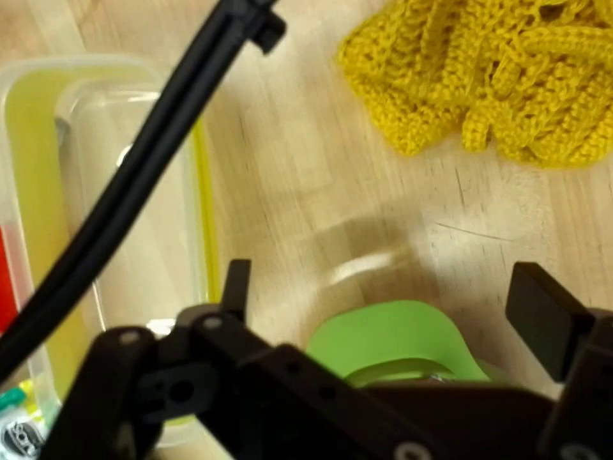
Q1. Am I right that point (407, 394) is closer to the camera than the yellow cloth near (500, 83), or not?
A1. yep

